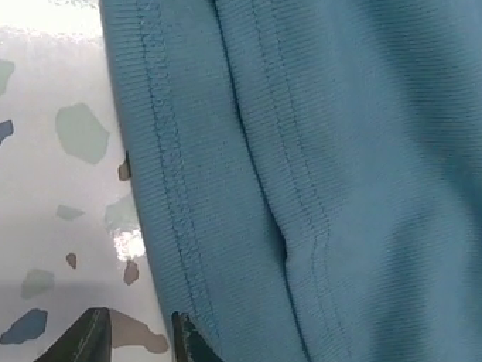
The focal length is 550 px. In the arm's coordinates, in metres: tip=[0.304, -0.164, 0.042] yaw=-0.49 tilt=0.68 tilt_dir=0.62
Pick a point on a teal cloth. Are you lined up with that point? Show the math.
Teal cloth: pixel (363, 72)
Spot straight below the gripper: (109, 283)
Offset right in the picture ≈ 0.091 m
Offset up in the picture ≈ 0.068 m
Picture right, in the arm's axes = (cos(yaw), sin(yaw)) = (cos(-0.49), sin(-0.49)) = (0.882, -0.471)
Picture up, in the arm's axes = (-sin(yaw), cos(yaw)) = (0.471, 0.882)
Move = offset right × picture right + offset up × picture up = 0.091 × (0.882, -0.471) + 0.068 × (0.471, 0.882) = (0.112, 0.017) m
Target = tip + move = (0.304, -0.164) + (0.112, 0.017) = (0.416, -0.147) m
Distance to move = √(0.112² + 0.017²) = 0.113 m
Lined up (within 0.02 m)? 0.113 ≥ 0.02, so no
